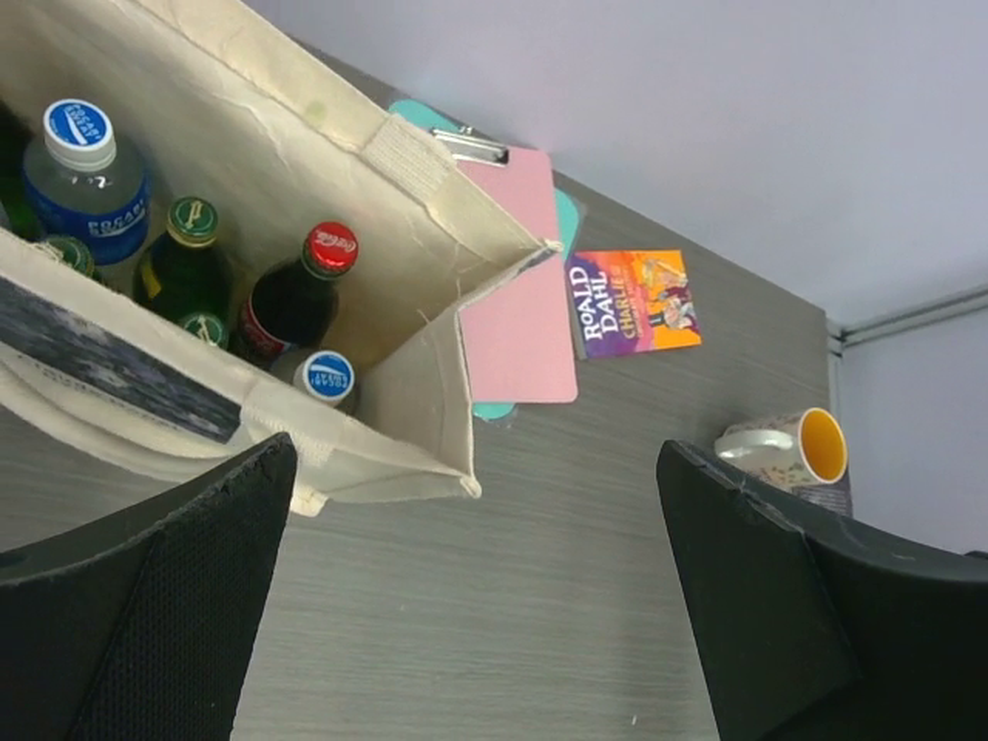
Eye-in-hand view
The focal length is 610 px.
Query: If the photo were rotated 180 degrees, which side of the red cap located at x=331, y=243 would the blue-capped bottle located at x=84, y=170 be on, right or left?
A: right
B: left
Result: A
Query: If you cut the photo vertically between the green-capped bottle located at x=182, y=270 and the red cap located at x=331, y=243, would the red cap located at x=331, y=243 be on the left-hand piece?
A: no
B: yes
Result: A
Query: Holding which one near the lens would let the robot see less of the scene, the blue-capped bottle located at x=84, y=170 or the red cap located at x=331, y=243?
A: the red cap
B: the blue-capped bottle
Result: B
